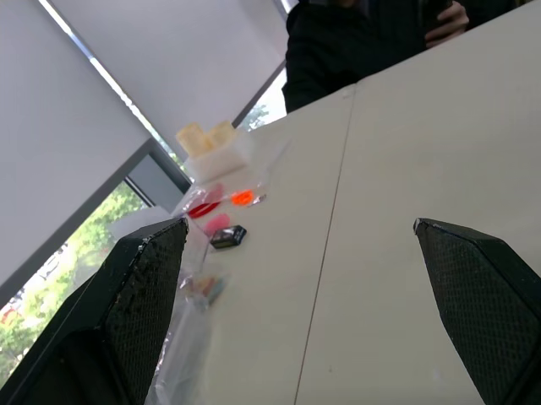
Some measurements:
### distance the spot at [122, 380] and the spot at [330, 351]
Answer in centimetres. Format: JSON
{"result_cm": 22.1}

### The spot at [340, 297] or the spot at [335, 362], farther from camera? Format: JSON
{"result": "spot at [340, 297]"}

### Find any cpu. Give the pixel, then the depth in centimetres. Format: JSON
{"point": null, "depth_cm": null}

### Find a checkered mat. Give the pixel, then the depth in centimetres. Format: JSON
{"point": null, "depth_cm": null}

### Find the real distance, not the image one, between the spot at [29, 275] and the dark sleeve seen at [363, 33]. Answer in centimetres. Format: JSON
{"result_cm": 96.9}

